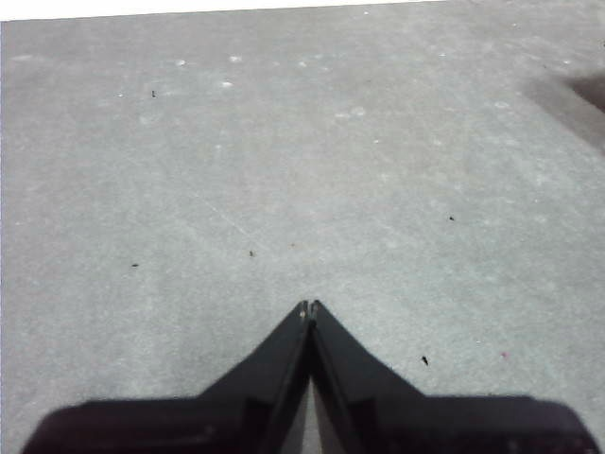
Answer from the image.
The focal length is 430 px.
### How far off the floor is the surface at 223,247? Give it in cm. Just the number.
0.0

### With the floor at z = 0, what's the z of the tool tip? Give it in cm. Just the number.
9.3

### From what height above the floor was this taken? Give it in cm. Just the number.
20.2

